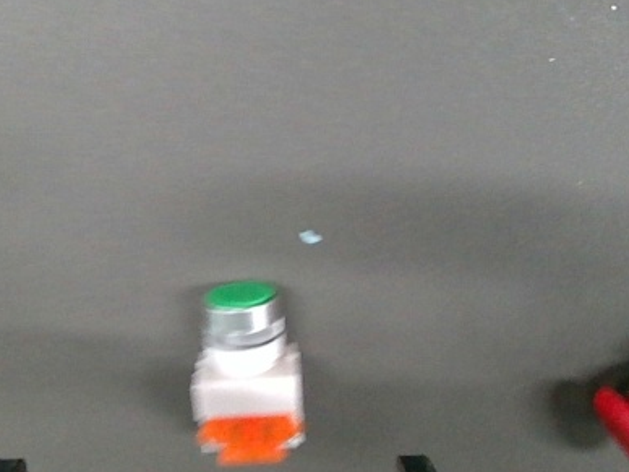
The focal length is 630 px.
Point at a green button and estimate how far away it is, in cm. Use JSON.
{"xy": [237, 294], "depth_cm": 23.3}
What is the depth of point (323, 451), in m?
0.263
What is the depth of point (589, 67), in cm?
21.6
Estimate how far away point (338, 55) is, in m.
0.216
